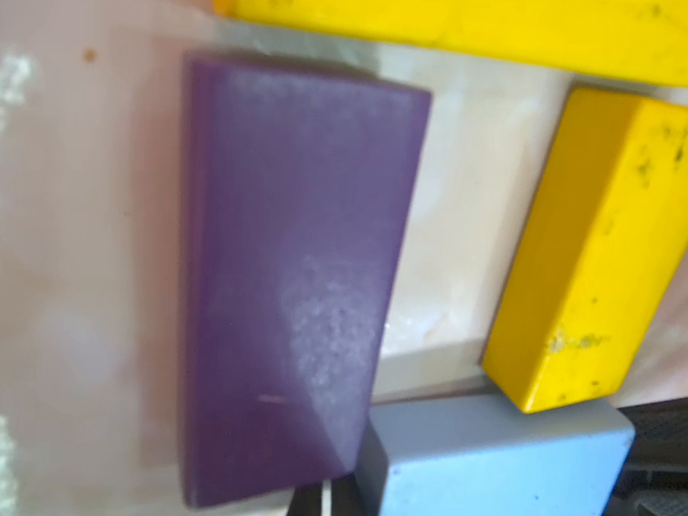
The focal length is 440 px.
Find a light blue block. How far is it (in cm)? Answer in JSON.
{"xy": [475, 475], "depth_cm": 8.6}
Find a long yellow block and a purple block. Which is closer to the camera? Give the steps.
Long yellow block: at (636, 162), depth ~ 7.3 cm
Purple block: at (305, 138), depth ~ 5.0 cm
Comparison: 5.0 < 7.3
Answer: purple block
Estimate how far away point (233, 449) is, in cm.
6.3
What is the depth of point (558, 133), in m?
0.082
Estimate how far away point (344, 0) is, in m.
0.045
